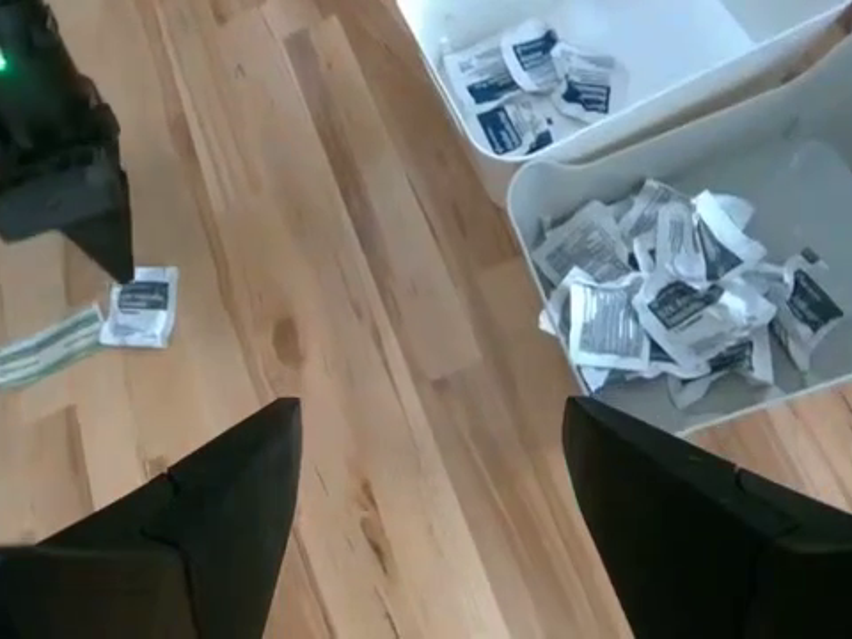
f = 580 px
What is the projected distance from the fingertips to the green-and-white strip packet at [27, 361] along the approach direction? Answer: About 268 mm.
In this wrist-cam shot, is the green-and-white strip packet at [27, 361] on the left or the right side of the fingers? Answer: left
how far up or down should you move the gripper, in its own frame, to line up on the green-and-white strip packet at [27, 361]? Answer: Down by 113 mm.
